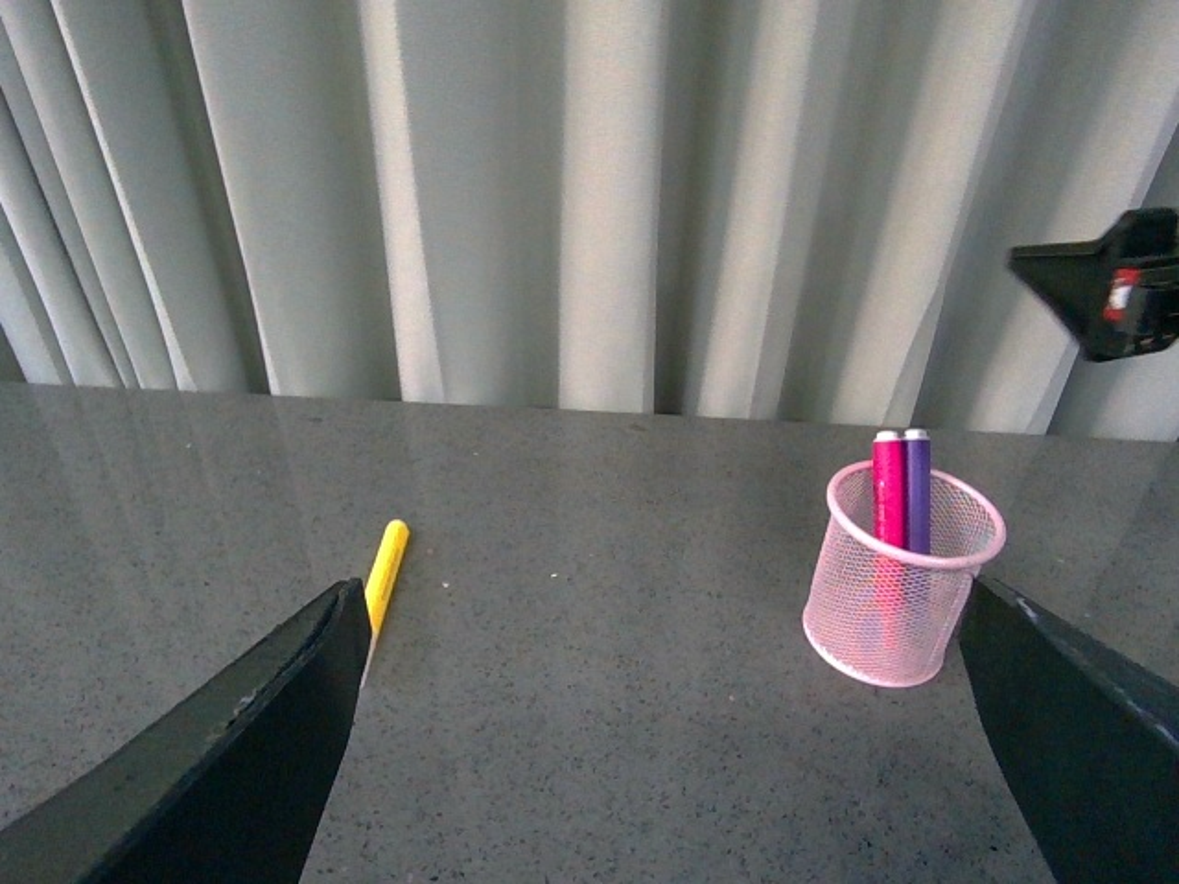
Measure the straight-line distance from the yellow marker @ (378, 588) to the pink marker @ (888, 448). about 11.9 inches
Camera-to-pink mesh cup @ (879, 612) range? about 15.1 inches
